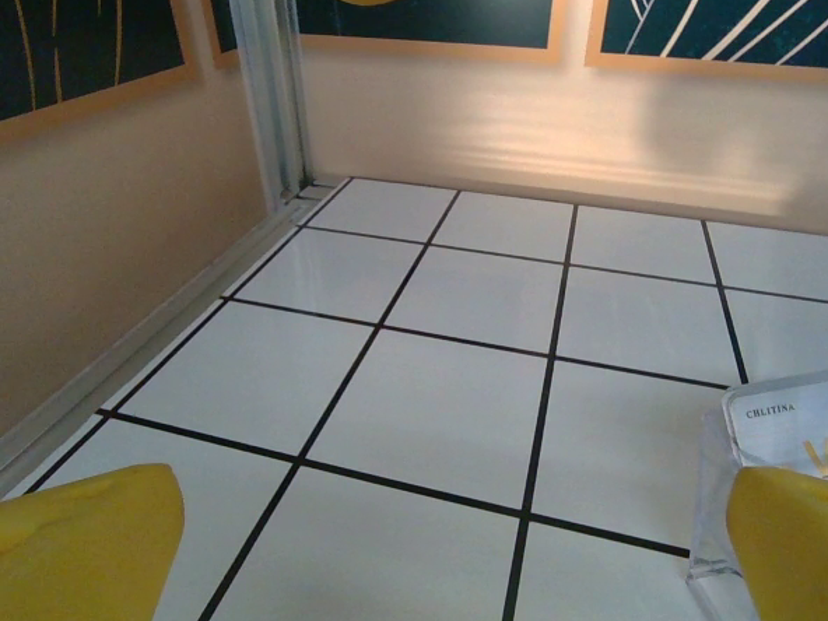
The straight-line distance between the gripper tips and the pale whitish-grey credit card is 15 centimeters.
